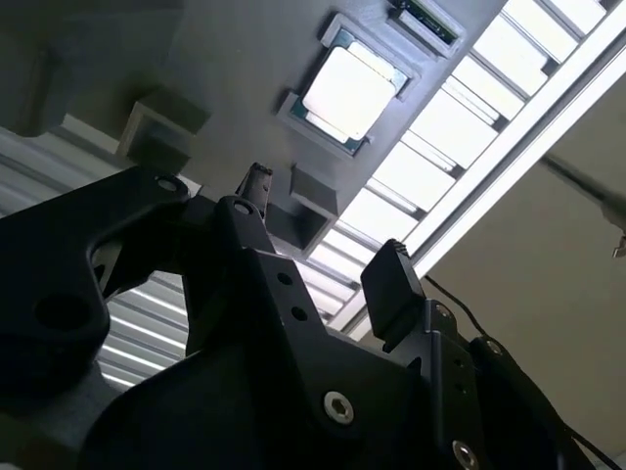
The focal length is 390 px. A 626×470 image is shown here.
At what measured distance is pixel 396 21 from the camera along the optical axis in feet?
0.69

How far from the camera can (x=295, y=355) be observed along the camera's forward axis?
0.07 m

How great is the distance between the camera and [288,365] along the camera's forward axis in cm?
6.6

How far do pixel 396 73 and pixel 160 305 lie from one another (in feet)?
0.84

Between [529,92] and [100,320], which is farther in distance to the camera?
[529,92]

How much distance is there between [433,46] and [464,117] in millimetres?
65

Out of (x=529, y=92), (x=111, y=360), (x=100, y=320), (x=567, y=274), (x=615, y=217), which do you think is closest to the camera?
(x=100, y=320)

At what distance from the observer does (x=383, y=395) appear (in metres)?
0.08

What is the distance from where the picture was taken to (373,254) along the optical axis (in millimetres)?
302

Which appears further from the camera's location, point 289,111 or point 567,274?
point 567,274

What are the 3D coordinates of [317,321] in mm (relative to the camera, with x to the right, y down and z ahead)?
(1, 18, 79)

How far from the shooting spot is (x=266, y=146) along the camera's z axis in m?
0.25

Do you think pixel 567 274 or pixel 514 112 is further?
pixel 567 274

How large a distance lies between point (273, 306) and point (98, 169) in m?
0.24

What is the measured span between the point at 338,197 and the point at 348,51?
9.4 cm

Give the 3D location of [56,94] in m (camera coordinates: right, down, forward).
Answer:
(-0.069, -0.038, 0.104)

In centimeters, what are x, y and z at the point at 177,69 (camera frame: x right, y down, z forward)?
(-7.8, -9.6, 22.3)

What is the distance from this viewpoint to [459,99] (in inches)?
9.48

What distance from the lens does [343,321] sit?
0.34 meters

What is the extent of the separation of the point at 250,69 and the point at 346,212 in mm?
116

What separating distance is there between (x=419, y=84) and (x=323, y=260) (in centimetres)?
14.5

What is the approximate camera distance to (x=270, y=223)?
0.25 m

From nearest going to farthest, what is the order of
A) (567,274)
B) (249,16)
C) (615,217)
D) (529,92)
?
1. (249,16)
2. (529,92)
3. (615,217)
4. (567,274)
